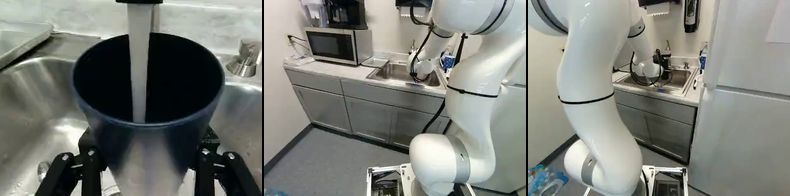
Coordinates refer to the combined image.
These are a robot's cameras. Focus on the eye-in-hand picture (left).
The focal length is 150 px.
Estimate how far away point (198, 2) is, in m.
0.312
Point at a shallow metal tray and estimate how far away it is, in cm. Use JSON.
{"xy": [21, 36], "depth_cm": 36.1}
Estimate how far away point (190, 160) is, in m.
0.101
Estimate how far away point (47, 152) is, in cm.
35.5
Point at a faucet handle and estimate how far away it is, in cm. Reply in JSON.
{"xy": [248, 58], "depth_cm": 25.6}
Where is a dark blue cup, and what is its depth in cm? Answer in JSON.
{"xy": [144, 150], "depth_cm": 6.9}
